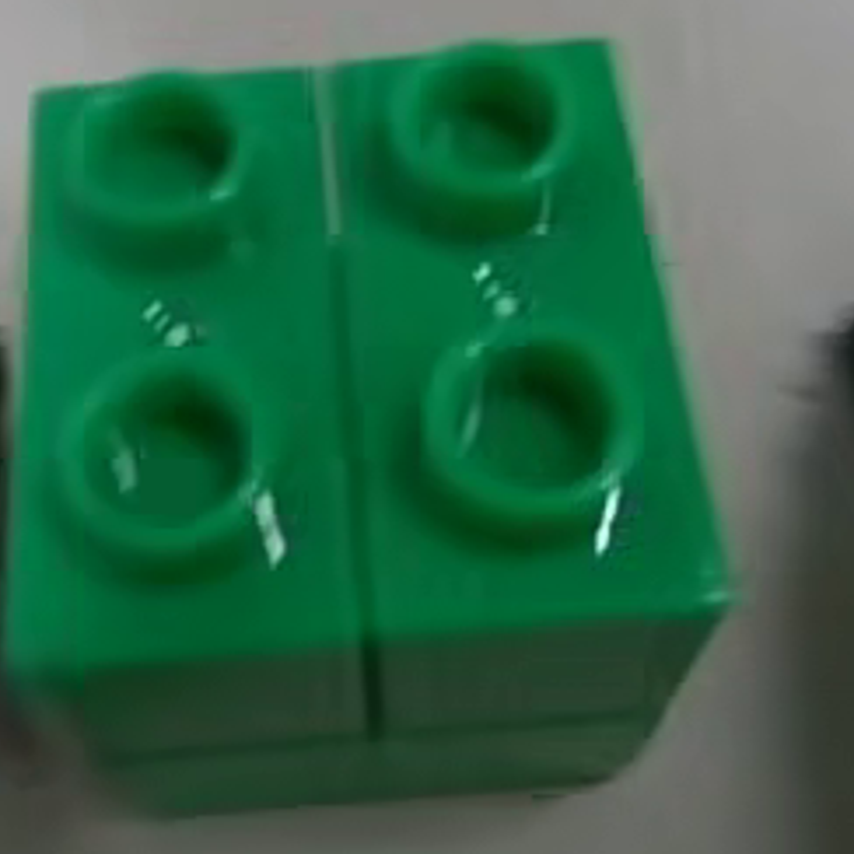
> How wide is the green cube at <180, 544> from the gripper's point of view?
Close to 0.017 m.
> Depth estimate for the green cube at <180, 544>, please.
Roughly 0.067 m from the viewpoint.
> So how long's the green cube at <180, 544>?
It's 0.039 m long.
